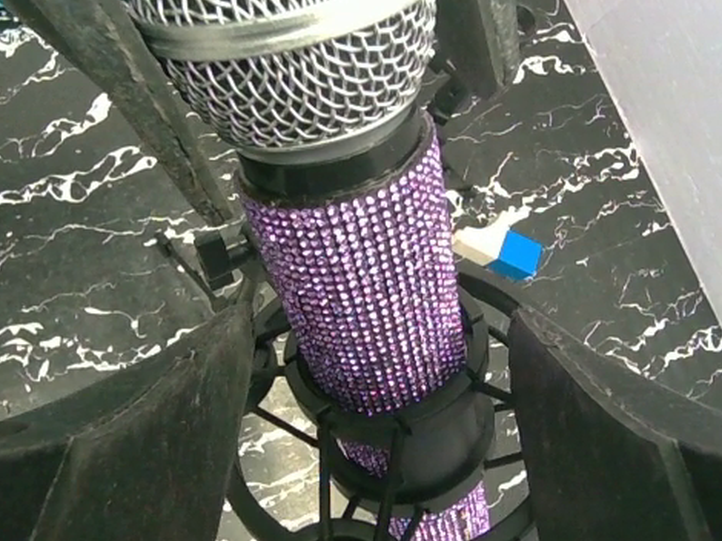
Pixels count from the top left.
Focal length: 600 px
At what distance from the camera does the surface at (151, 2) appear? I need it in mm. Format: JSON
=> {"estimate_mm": 85}
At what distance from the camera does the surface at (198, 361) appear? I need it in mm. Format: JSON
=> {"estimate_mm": 109}
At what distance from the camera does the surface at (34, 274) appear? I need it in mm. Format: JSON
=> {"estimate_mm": 481}
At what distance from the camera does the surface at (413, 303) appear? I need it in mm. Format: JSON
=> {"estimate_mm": 123}
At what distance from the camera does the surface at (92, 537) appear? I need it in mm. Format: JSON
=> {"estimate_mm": 71}
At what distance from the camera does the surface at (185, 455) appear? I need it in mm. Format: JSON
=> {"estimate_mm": 102}
